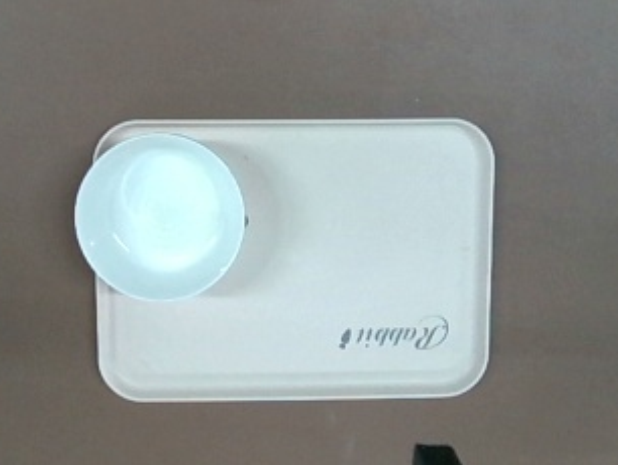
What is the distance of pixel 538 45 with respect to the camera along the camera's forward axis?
608 mm

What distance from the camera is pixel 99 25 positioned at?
56.6cm

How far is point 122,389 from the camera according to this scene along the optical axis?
0.617 metres

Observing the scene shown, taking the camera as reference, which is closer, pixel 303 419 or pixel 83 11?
pixel 83 11

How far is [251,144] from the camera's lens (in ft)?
1.951

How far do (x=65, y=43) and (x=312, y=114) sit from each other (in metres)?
0.194

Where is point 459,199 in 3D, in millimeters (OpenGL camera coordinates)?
(115, 27, -621)

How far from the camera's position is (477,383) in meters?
0.651

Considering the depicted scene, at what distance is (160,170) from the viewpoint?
1.877 feet

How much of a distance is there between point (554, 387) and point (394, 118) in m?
0.254

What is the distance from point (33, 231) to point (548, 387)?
1.401 feet

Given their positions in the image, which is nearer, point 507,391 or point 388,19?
point 388,19

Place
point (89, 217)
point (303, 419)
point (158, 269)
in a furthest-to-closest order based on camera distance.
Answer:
1. point (303, 419)
2. point (158, 269)
3. point (89, 217)

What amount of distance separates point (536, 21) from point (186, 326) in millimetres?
357

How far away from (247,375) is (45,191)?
0.700ft

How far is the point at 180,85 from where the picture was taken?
22.90 inches

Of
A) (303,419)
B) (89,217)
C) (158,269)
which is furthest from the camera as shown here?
(303,419)

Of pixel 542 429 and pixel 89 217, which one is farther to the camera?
pixel 542 429

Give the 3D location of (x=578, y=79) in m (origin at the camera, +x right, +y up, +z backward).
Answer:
(0.207, 0.119, -0.617)

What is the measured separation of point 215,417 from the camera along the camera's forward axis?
0.632 metres

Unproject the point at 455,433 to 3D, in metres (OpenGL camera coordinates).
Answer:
(0.116, -0.160, -0.658)

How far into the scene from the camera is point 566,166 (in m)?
0.628

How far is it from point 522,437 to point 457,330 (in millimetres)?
106
